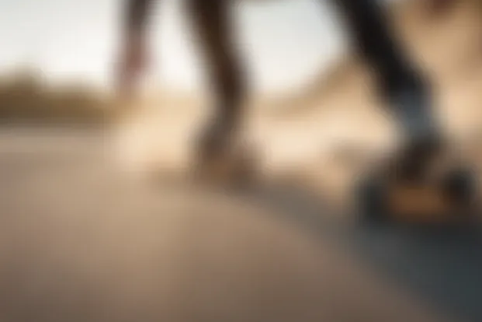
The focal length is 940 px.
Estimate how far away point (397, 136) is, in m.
2.202
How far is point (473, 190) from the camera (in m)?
2.139
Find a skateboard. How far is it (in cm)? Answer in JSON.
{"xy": [417, 187], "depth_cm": 214.5}
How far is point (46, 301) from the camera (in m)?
1.653
